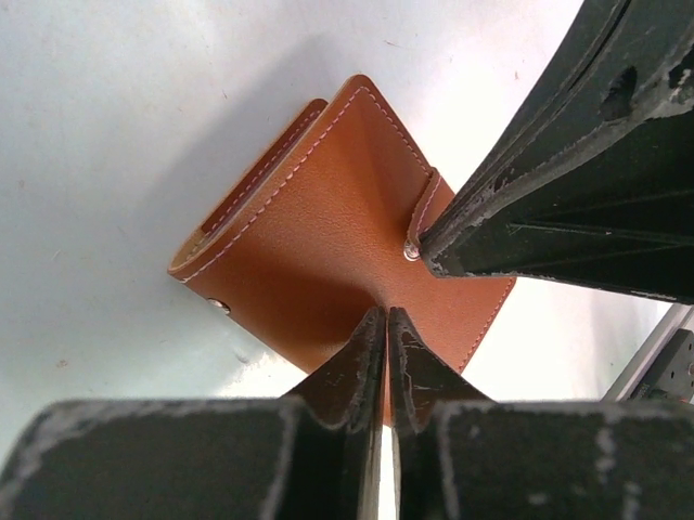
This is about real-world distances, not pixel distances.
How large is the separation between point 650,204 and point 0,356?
0.15 metres

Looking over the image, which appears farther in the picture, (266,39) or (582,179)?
(266,39)

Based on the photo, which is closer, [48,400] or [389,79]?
[48,400]

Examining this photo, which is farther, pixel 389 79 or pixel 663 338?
pixel 663 338

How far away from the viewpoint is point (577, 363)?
0.28 meters

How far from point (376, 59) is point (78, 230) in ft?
0.36

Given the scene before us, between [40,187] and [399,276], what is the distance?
0.322 ft

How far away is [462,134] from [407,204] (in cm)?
6.8

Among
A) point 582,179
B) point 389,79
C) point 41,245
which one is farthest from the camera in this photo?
point 389,79

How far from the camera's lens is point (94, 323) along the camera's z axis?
126 millimetres

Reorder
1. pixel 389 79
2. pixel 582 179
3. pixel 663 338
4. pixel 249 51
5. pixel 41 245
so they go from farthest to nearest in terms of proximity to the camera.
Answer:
1. pixel 663 338
2. pixel 389 79
3. pixel 249 51
4. pixel 41 245
5. pixel 582 179

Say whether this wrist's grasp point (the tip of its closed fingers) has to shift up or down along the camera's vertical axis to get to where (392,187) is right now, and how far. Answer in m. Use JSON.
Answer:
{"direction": "up", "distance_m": 0.041}

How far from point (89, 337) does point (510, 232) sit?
111 millimetres

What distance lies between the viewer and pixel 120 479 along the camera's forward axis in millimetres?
32

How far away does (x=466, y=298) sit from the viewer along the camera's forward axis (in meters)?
0.17

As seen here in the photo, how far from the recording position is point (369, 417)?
7.2 cm

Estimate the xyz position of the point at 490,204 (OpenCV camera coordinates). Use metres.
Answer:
(0.034, -0.013, 0.107)

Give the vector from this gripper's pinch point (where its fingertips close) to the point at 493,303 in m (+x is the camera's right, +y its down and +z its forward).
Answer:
(0.044, -0.002, 0.025)

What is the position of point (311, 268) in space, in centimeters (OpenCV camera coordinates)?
(-1.0, 0.2, 13.5)

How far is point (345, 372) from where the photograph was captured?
0.09 meters

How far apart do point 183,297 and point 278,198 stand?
41mm

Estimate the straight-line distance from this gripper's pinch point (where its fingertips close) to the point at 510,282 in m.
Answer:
0.06

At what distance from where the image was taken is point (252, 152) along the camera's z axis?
5.69 inches

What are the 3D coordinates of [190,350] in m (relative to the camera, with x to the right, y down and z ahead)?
(-0.045, 0.026, 0.140)

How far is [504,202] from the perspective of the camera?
0.10 meters

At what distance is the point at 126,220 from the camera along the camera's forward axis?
0.13 m

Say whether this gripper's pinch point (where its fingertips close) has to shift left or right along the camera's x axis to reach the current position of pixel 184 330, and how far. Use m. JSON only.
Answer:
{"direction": "left", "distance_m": 0.059}
